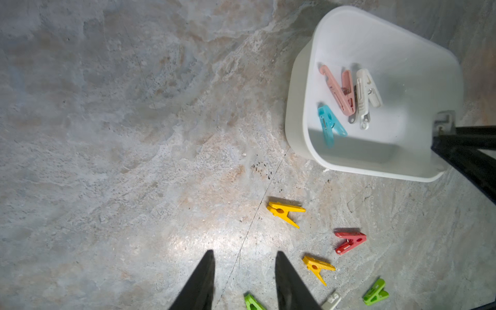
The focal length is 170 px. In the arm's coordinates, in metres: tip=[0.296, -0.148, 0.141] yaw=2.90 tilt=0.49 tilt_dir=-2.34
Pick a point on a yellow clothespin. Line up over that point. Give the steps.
Yellow clothespin: pixel (279, 209)
Going straight down, the gripper lands at: (217, 194)
Gap right in the image: about 0.085 m
Gap up in the image: about -0.024 m
Image right, in the arm's axes = (cos(yaw), sin(yaw)) = (cos(2.90), sin(2.90)) = (-0.971, 0.239)
Image up, in the arm's axes = (-sin(yaw), cos(yaw)) = (-0.239, -0.971)
Move = gap right * image right + gap up * image up = 0.085 * (-0.971, 0.239) + (-0.024) * (-0.239, -0.971) = (-0.077, 0.044) m
New position = tip + move = (0.296, -0.148) + (-0.077, 0.044) = (0.219, -0.104) m
Length of the move = sqrt((-0.077)^2 + 0.044^2) = 0.089 m
Already lined up (within 0.02 m)? 0.089 >= 0.02, so no
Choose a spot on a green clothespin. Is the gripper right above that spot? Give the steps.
Green clothespin: pixel (376, 294)
Going straight down, the gripper lands at: (217, 194)
Gap right in the image: about 0.268 m
Gap up in the image: about -0.179 m
Image right, in the arm's axes = (cos(yaw), sin(yaw)) = (cos(2.90), sin(2.90)) = (-0.971, 0.239)
Image up, in the arm's axes = (-sin(yaw), cos(yaw)) = (-0.239, -0.971)
Move = gap right * image right + gap up * image up = 0.268 * (-0.971, 0.239) + (-0.179) * (-0.239, -0.971) = (-0.217, 0.238) m
New position = tip + move = (0.296, -0.148) + (-0.217, 0.238) = (0.079, 0.090) m
Length of the move = sqrt((-0.217)^2 + 0.238^2) = 0.322 m
Lined up (within 0.02 m)? 0.322 >= 0.02, so no
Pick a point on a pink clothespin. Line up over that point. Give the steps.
Pink clothespin: pixel (343, 94)
Going straight down, the gripper lands at: (217, 194)
Gap right in the image: about 0.190 m
Gap up in the image: about 0.133 m
Image right, in the arm's axes = (cos(yaw), sin(yaw)) = (cos(2.90), sin(2.90)) = (-0.971, 0.239)
Image up, in the arm's axes = (-sin(yaw), cos(yaw)) = (-0.239, -0.971)
Move = gap right * image right + gap up * image up = 0.190 * (-0.971, 0.239) + 0.133 * (-0.239, -0.971) = (-0.216, -0.084) m
New position = tip + move = (0.296, -0.148) + (-0.216, -0.084) = (0.080, -0.232) m
Length of the move = sqrt((-0.216)^2 + (-0.084)^2) = 0.232 m
Already lined up (within 0.02 m)? 0.232 >= 0.02, so no
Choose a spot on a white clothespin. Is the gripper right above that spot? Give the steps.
White clothespin: pixel (367, 93)
Going straight down, the gripper lands at: (217, 194)
Gap right in the image: about 0.216 m
Gap up in the image: about 0.131 m
Image right, in the arm's axes = (cos(yaw), sin(yaw)) = (cos(2.90), sin(2.90)) = (-0.971, 0.239)
Image up, in the arm's axes = (-sin(yaw), cos(yaw)) = (-0.239, -0.971)
Move = gap right * image right + gap up * image up = 0.216 * (-0.971, 0.239) + 0.131 * (-0.239, -0.971) = (-0.241, -0.076) m
New position = tip + move = (0.296, -0.148) + (-0.241, -0.076) = (0.055, -0.224) m
Length of the move = sqrt((-0.241)^2 + (-0.076)^2) = 0.253 m
Lined up (within 0.02 m)? 0.253 >= 0.02, so no
